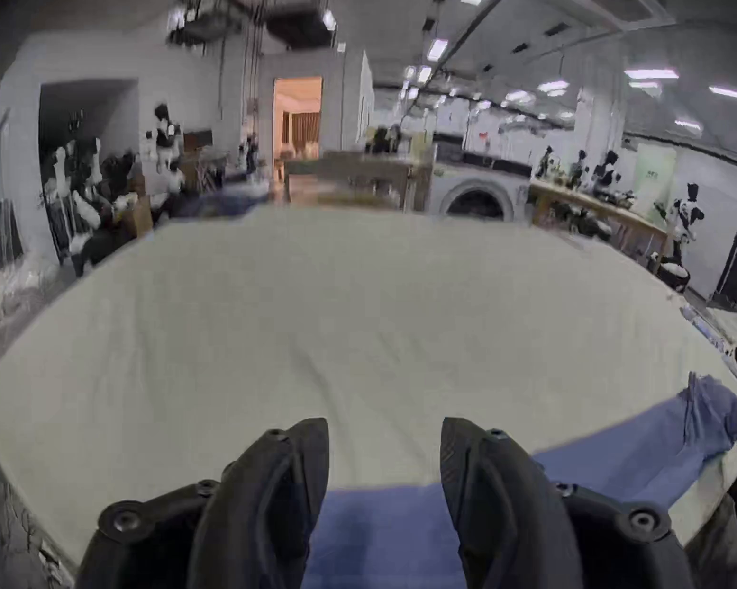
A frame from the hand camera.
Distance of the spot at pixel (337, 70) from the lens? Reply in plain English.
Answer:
As far as I can tell, the spot at pixel (337, 70) is 4.550 m from the camera.
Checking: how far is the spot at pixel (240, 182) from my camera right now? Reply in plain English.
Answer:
Looking through the camera, the spot at pixel (240, 182) is about 3.328 m away.
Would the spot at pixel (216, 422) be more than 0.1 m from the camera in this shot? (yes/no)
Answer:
Yes
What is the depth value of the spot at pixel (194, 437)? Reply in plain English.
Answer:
The spot at pixel (194, 437) has a depth from the camera of 0.204 m.
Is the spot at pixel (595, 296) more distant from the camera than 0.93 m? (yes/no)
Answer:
No
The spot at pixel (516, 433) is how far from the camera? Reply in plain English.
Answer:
The range from the camera to the spot at pixel (516, 433) is 0.226 m.
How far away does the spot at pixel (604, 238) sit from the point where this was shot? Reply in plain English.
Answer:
The range from the camera to the spot at pixel (604, 238) is 3.156 m.
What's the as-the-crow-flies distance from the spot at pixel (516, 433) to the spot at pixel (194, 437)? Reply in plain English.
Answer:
The spot at pixel (194, 437) lies at a distance from the spot at pixel (516, 433) of about 0.325 m.
